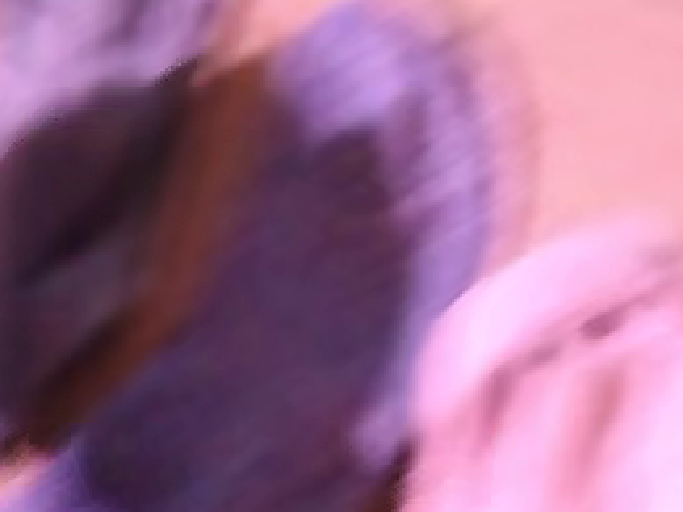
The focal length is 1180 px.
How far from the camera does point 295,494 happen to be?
0.340m

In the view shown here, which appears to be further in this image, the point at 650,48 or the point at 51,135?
the point at 51,135

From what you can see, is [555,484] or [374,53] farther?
[374,53]

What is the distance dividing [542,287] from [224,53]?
161mm

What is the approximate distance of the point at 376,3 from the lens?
1.312 feet

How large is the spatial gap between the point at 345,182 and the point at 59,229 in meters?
0.097

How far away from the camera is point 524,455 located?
29.1 cm

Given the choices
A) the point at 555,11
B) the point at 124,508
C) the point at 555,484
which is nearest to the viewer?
the point at 555,484

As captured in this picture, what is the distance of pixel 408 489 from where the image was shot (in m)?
0.345

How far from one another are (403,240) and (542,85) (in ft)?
0.215

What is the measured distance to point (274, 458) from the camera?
34.3 cm

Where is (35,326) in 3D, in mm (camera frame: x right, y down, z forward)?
(-98, 23, 389)

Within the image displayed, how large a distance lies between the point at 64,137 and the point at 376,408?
0.139m

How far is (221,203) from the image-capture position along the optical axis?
397mm

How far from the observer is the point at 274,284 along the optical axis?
371 mm

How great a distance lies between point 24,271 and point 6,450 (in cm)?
5.8

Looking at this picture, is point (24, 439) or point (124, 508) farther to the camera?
point (24, 439)

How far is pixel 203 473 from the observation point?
1.129 ft

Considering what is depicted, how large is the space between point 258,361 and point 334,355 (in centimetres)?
2.3

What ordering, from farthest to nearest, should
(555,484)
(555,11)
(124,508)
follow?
(555,11)
(124,508)
(555,484)

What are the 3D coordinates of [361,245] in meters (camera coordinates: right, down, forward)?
(0.006, -0.003, 0.364)

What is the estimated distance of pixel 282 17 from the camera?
16.18 inches

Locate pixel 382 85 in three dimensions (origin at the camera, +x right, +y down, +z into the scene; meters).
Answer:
(0.013, -0.054, 0.389)
